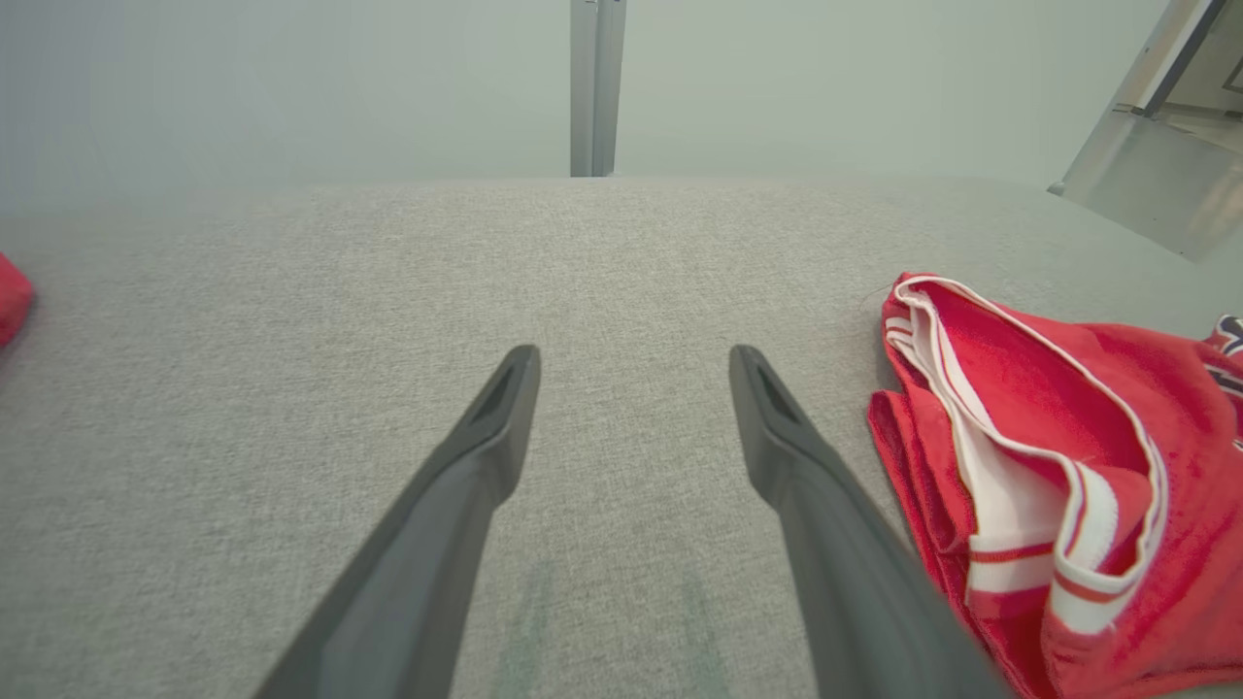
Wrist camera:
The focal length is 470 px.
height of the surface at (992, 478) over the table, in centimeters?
Approximately 1.7 cm
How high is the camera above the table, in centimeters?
Approximately 15.4 cm
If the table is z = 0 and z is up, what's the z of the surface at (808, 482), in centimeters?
Approximately 9.2 cm
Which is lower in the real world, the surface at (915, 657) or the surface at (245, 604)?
The surface at (245, 604)
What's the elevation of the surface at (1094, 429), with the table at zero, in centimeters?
Approximately 1.9 cm
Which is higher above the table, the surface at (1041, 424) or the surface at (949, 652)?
The surface at (949, 652)
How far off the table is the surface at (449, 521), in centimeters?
Approximately 8.8 cm
